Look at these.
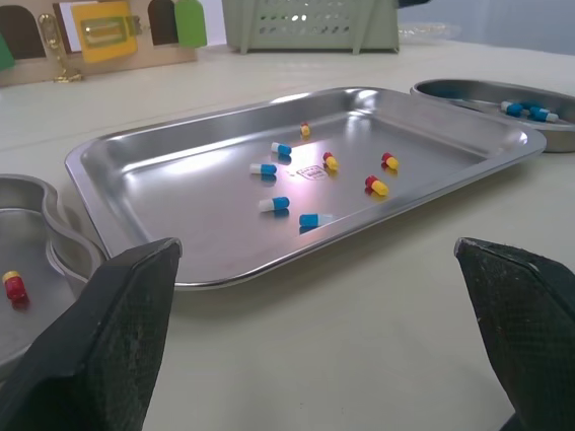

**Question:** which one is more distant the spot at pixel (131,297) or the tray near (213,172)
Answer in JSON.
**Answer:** {"result": "tray near (213,172)"}

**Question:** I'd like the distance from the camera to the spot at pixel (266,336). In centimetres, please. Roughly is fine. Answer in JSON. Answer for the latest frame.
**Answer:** {"result_cm": 17}

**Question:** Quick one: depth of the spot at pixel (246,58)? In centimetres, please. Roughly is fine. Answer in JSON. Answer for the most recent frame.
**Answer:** {"result_cm": 73}

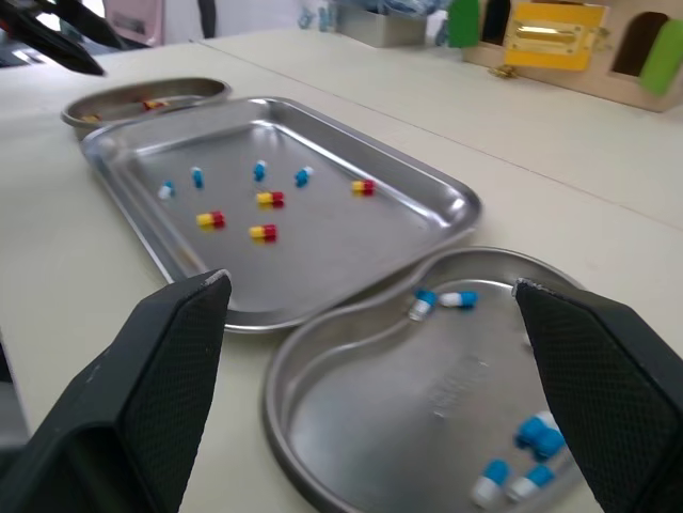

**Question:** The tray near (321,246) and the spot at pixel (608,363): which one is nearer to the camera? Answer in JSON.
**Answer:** {"result": "spot at pixel (608,363)"}

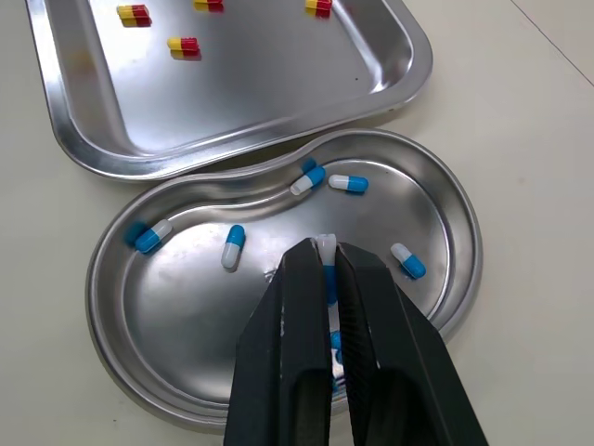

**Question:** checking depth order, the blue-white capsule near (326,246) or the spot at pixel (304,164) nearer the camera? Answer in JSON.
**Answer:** {"result": "blue-white capsule near (326,246)"}

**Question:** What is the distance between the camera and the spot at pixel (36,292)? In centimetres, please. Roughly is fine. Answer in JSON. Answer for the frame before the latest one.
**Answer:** {"result_cm": 26}

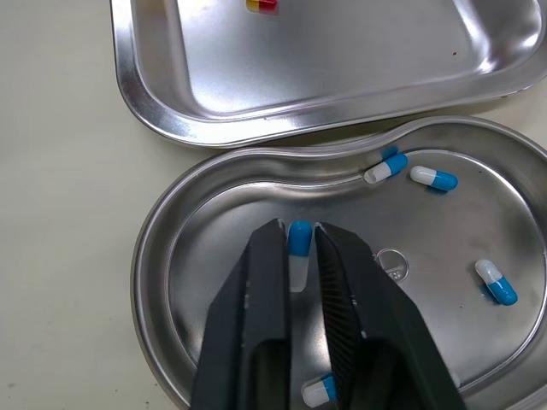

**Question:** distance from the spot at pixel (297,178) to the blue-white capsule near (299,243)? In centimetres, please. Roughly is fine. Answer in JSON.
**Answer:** {"result_cm": 4}

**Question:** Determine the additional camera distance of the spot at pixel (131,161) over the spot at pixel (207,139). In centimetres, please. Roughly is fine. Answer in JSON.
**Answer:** {"result_cm": 3}

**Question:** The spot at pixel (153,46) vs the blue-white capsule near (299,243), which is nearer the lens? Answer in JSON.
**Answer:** {"result": "blue-white capsule near (299,243)"}

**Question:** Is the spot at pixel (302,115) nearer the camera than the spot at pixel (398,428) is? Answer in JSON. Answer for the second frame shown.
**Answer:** {"result": false}

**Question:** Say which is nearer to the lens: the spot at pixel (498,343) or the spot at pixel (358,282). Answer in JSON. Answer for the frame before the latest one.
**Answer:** {"result": "spot at pixel (358,282)"}

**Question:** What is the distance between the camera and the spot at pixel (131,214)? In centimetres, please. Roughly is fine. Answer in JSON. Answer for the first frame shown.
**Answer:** {"result_cm": 25}

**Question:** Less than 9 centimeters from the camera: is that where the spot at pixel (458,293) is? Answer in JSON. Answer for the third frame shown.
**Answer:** {"result": false}

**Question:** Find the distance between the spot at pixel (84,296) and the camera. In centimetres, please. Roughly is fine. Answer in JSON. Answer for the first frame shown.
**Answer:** {"result_cm": 7}

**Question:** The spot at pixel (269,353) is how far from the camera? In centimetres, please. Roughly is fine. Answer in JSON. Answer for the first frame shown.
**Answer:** {"result_cm": 16}

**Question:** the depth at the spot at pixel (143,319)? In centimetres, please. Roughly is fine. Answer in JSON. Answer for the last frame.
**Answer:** {"result_cm": 12}

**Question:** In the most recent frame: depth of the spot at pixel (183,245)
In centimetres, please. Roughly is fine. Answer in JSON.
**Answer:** {"result_cm": 14}

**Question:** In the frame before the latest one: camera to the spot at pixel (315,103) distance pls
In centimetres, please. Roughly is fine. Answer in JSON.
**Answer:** {"result_cm": 22}

